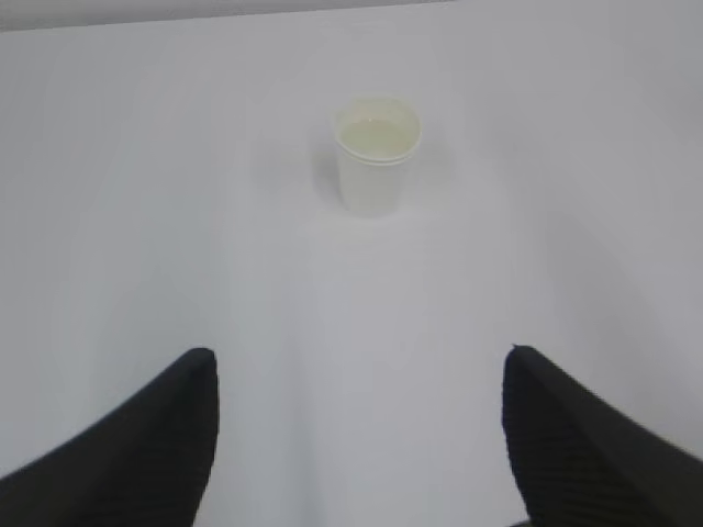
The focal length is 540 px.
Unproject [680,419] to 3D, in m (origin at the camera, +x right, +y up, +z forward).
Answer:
(0.225, -0.119, 0.373)

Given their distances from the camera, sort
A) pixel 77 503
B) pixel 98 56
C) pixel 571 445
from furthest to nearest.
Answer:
pixel 98 56 > pixel 571 445 > pixel 77 503

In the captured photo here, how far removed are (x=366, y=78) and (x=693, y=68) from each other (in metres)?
0.35

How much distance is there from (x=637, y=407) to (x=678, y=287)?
0.12m

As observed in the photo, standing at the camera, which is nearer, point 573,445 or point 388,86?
point 573,445

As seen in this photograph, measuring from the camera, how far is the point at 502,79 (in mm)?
575

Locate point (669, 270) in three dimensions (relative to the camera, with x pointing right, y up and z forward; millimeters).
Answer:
(258, -20, 443)

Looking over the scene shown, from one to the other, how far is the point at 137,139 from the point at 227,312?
0.21m

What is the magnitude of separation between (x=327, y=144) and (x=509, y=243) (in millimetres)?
192

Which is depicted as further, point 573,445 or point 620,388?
point 620,388

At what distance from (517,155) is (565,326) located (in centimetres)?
17.9

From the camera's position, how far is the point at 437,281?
1.424 ft

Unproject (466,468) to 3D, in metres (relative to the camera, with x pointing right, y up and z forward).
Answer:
(0.075, -0.145, 0.353)

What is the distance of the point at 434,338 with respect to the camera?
405 millimetres

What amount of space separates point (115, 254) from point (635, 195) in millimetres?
451

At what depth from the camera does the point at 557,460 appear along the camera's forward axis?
0.09 m

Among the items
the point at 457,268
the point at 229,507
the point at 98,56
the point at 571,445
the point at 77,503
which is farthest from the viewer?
the point at 98,56

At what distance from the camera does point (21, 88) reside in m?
0.55

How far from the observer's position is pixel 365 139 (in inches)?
17.75

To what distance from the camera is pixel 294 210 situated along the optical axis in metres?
0.47

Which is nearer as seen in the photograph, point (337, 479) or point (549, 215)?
point (337, 479)

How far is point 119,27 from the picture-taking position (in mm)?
609

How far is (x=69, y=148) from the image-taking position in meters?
0.51
